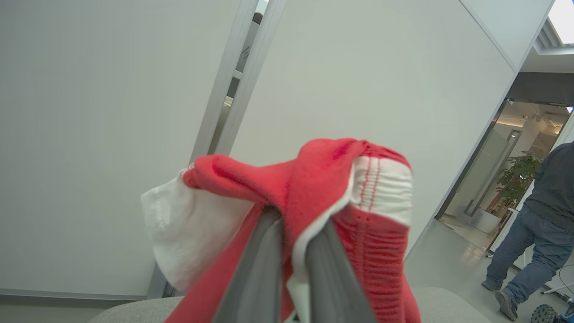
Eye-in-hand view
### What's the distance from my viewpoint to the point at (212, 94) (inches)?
Approx. 19.7 inches.

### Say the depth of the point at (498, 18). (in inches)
Approx. 25.4 inches.

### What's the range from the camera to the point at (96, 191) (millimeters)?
Approx. 499 millimeters.

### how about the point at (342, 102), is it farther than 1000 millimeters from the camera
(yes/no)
No.

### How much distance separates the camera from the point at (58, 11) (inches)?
Approx. 14.2 inches.

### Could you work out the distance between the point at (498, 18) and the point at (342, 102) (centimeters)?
Approx. 59.5 centimeters.

